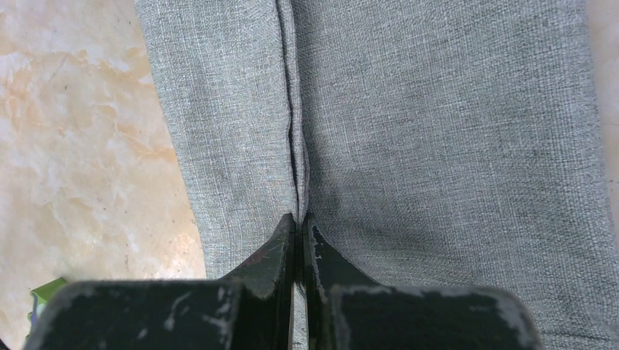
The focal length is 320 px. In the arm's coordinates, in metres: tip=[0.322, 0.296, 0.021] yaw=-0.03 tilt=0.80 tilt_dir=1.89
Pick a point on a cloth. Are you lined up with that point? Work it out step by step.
Cloth: pixel (433, 91)
Spot straight below the gripper: (301, 220)
Gap right in the picture ~ 0.055 m
Gap up in the picture ~ 0.056 m
Picture right, in the arm's axes = (cos(yaw), sin(yaw)) = (cos(-0.03), sin(-0.03)) = (1.000, -0.030)
Picture up, in the arm's axes = (-sin(yaw), cos(yaw)) = (0.030, 1.000)
Move = gap right * picture right + gap up * picture up = 0.055 * (1.000, -0.030) + 0.056 * (0.030, 1.000) = (0.057, 0.054) m
Target = tip + move = (0.322, 0.296) + (0.057, 0.054) = (0.379, 0.350) m
Distance to move = sqrt(0.057**2 + 0.054**2) = 0.079 m
Lined up (within 0.02 m)? 0.079 >= 0.02, so no
